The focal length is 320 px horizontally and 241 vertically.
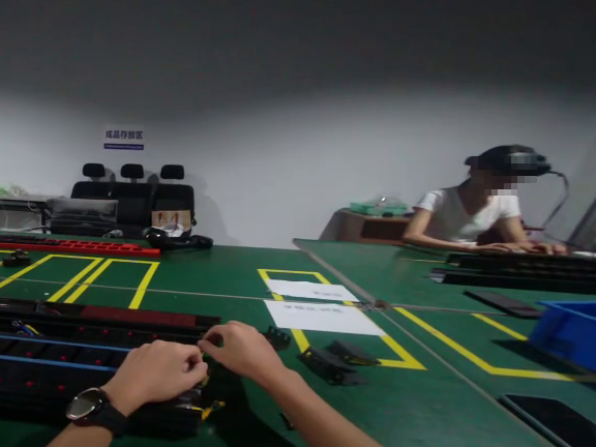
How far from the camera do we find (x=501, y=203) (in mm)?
2083

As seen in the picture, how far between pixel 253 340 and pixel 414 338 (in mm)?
437

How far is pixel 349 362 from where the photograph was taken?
1.965 ft

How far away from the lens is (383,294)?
106.8 centimetres

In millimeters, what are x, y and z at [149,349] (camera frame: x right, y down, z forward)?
(-169, 207, 351)

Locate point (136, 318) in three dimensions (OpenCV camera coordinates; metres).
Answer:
(-0.262, 0.220, 0.499)

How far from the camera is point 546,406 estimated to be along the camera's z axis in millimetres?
623

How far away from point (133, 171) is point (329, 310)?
2.749 m

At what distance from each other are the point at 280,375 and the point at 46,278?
68.4 centimetres

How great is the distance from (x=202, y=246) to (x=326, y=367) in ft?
2.661

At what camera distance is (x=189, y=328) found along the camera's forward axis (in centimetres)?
51.8

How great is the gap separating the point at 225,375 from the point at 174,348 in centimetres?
12.4

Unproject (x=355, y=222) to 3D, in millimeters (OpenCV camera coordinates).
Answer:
(472, -1, 3519)

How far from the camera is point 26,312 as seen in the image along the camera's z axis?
43.7cm

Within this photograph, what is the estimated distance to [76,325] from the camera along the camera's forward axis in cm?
43.6

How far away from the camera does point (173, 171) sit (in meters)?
2.939

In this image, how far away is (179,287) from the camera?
803mm

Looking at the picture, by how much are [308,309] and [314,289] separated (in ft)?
0.495

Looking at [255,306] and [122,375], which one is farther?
[255,306]
